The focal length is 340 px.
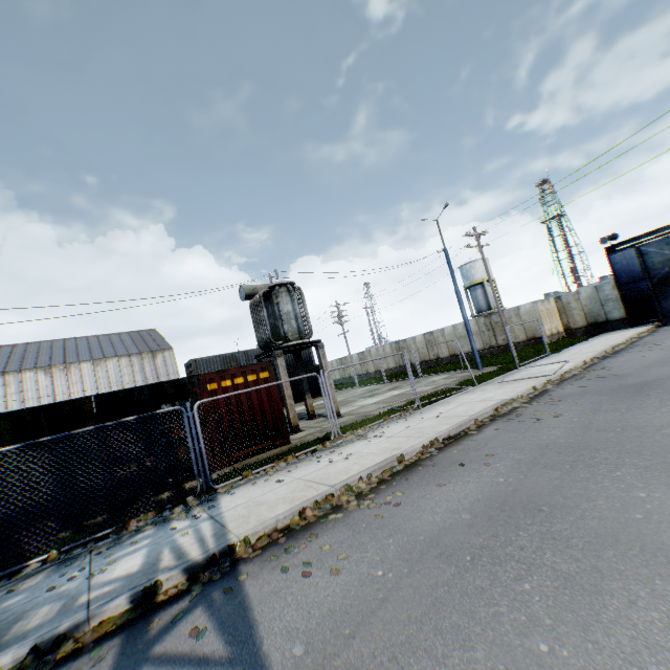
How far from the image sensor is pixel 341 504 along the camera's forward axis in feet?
19.4

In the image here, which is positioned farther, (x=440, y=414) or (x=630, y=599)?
(x=440, y=414)

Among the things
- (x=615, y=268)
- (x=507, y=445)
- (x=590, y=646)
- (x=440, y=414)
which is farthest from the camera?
(x=615, y=268)

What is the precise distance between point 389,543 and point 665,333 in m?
21.7

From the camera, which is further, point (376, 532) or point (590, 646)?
point (376, 532)

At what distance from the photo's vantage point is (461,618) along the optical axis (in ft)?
9.42

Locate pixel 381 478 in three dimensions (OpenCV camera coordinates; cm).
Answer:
(93, 287, 667)

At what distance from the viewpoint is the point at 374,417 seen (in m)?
12.8

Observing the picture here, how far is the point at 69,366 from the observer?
43875mm

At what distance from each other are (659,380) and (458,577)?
922 cm

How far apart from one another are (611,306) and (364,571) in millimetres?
29407

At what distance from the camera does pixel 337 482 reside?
6512 millimetres

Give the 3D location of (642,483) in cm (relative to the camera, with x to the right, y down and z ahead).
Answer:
(389, 187, 424)

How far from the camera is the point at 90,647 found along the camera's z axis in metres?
3.70

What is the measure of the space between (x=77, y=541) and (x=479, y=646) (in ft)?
23.1

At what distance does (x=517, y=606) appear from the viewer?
2846 millimetres

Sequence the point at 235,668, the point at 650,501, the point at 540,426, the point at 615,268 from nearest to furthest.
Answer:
the point at 235,668
the point at 650,501
the point at 540,426
the point at 615,268

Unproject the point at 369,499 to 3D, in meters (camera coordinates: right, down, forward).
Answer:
(0.59, 2.86, 5.80)

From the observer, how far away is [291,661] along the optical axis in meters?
2.86

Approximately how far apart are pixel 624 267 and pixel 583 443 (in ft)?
82.4

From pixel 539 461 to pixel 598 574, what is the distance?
291 centimetres

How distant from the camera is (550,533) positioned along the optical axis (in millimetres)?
3703

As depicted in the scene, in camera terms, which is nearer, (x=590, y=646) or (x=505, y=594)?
(x=590, y=646)
